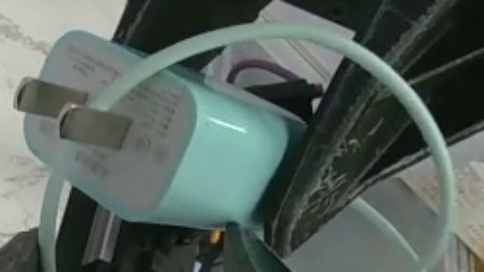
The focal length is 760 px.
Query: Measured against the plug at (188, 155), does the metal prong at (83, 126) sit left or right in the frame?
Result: Left.
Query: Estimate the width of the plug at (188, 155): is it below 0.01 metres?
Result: No.
